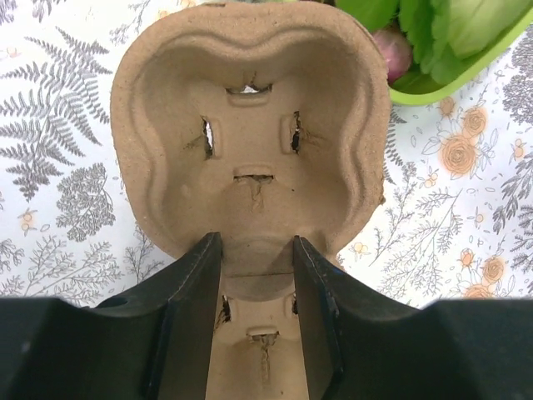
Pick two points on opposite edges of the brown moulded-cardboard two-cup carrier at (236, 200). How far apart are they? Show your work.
Actual size ≈ 10.7 cm
Opposite edges: (129, 200), (381, 200)
Size in pixels = 381 - 129 = 252 px
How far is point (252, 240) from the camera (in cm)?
14.7
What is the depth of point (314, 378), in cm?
8.9
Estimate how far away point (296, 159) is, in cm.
17.4
